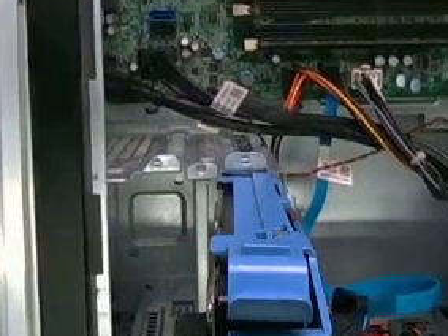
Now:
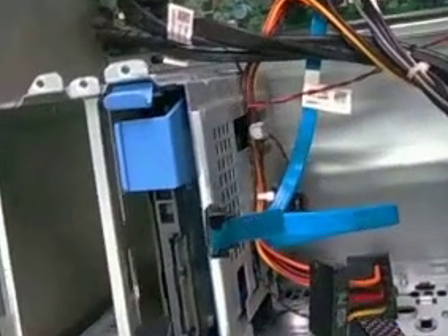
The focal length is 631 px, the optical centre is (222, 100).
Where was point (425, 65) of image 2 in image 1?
[422, 154]
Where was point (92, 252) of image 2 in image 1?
hidden
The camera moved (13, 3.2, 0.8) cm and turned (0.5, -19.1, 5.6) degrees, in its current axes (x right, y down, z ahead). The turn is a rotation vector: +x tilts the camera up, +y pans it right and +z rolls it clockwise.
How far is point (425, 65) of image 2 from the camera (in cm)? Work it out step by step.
In image 1: (422, 154)
Lens distortion: small
Without the rotation = (422, 154) rotated by (-0.5, 19.1, -5.6) degrees = (698, 135)
Parallax in x = 698 - 425 = 273 px
Pixels from centre = 698 - 222 = 476 px
Depth = (focal length * move right - pixels from centre * move ahead) / parallax = (631 * 13 - 476 * 0.8) / 273 = (8203 - 380.8) / 273 = 7822.2 / 273 = 28.7 cm
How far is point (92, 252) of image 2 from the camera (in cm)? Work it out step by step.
In image 1: hidden, so can't triangulate
Depth by eye ≈ 34.2 cm
